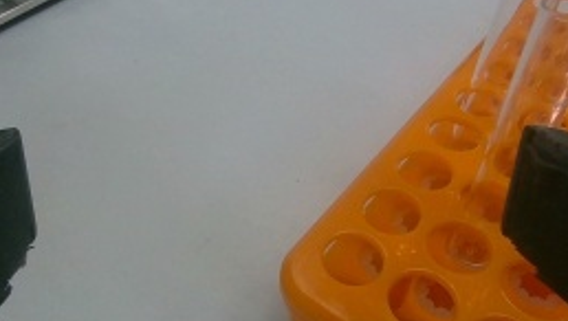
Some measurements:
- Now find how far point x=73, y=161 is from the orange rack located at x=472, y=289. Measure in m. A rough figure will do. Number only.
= 0.21
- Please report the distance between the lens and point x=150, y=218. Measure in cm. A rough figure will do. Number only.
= 23
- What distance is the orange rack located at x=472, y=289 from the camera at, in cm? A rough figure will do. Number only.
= 14
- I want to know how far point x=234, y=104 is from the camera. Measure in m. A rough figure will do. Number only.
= 0.28
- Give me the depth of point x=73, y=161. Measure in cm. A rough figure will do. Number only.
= 25
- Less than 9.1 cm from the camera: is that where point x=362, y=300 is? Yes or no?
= No.
